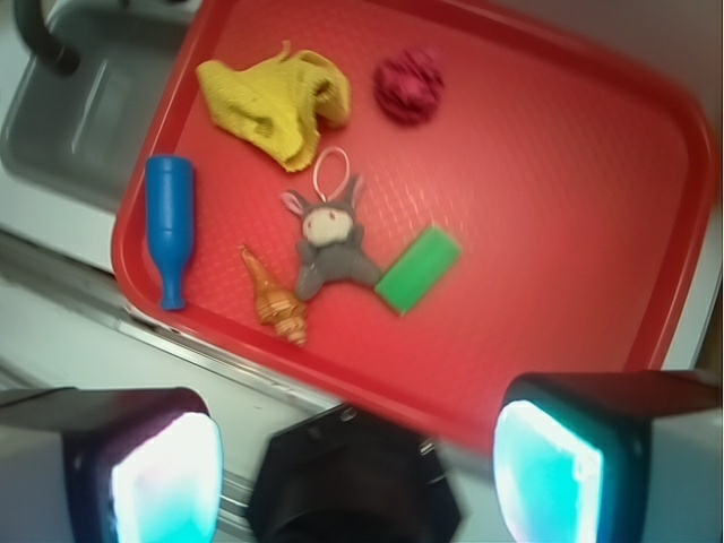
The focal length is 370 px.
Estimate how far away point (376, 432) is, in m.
0.261
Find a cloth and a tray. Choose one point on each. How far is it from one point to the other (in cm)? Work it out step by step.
Cloth: pixel (274, 102), depth ≈ 26.1 cm
Tray: pixel (588, 260), depth ≈ 26.5 cm
Offset across the image ≈ 25.4 cm
Depth offset = 26.5 - 26.1 = 0.4 cm
Total distance = √(offset across the image² + depth offset²) = √(25.4² + 0.4²) = 25.4 cm
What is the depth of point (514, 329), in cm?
26.9
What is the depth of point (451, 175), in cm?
27.2
